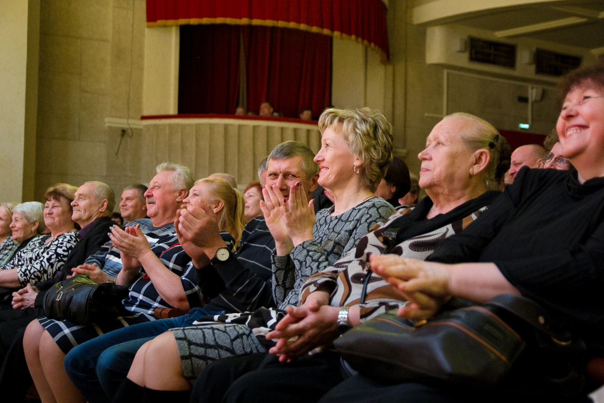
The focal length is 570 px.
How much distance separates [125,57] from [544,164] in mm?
5941

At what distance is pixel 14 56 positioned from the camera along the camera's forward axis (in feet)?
20.0

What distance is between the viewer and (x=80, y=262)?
301 centimetres

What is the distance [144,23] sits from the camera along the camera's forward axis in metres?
7.07

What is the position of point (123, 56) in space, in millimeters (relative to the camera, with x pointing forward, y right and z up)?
(6984, -2172, 1756)

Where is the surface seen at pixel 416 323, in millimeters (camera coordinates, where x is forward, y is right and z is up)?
(1090, 218, -231)

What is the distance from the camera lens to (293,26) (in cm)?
691

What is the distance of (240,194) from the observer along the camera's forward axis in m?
2.74

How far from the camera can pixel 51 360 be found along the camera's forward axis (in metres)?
2.22

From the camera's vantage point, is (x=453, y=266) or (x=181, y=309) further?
(x=181, y=309)

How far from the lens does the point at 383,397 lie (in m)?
1.07

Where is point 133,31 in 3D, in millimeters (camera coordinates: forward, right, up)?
(7020, -2056, 2070)

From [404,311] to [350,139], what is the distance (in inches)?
43.1

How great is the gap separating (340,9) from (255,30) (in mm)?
1382

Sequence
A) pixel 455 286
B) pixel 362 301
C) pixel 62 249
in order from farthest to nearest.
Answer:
1. pixel 62 249
2. pixel 362 301
3. pixel 455 286

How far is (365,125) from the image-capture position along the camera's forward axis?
210 centimetres

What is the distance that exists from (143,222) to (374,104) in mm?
5517

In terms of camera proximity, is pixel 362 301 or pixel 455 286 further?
pixel 362 301

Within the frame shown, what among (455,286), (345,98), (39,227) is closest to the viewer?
(455,286)

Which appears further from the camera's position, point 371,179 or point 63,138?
point 63,138

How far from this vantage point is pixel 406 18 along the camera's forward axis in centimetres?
831

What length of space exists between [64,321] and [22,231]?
6.16 feet

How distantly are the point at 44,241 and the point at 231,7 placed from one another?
4152 mm
